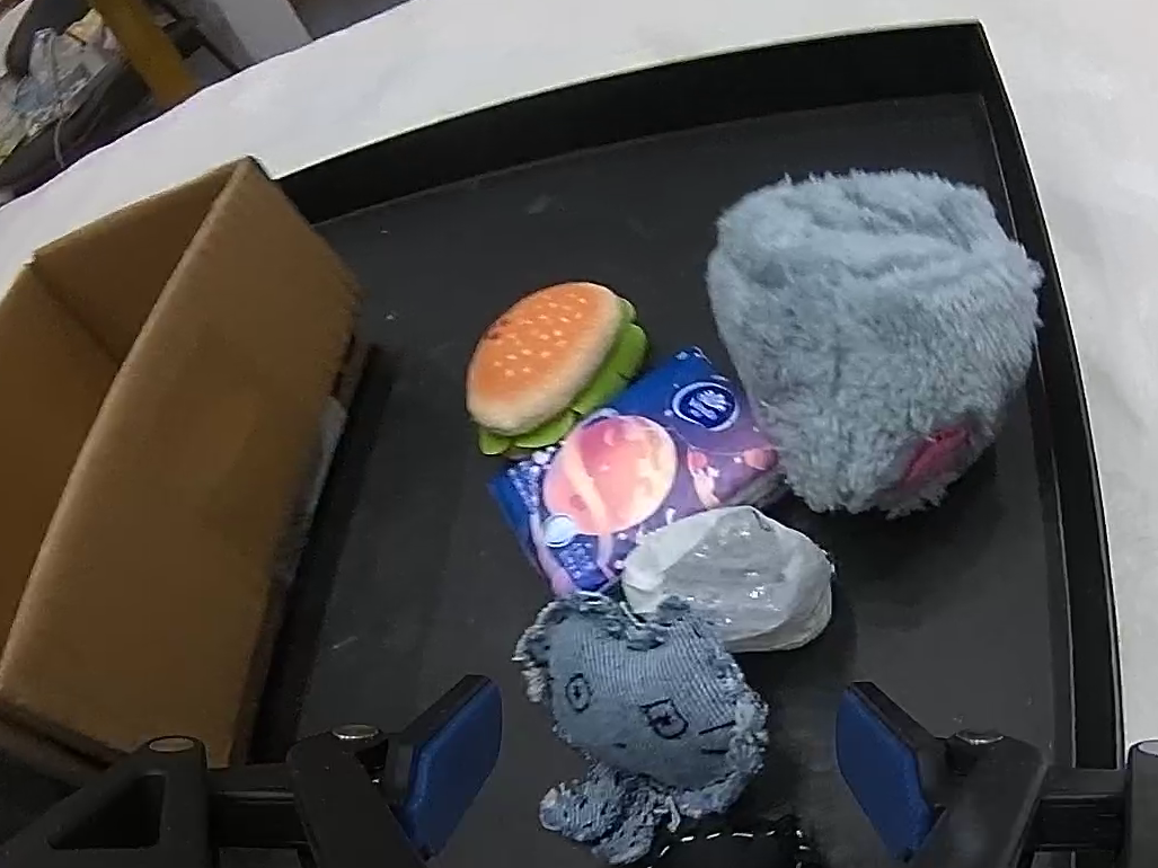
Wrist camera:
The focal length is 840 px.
With image x growing to the right, if the target is the large grey-blue furry plush at pixel (x=873, y=300) and the gripper is at the purple tissue pack, is the error (target x minus gripper x) negative or positive?
Answer: positive
To shift a zoomed-in viewing window from the large grey-blue furry plush at pixel (x=873, y=300) over to the burger plush at pixel (x=566, y=346), would the window move left or right?
Answer: left
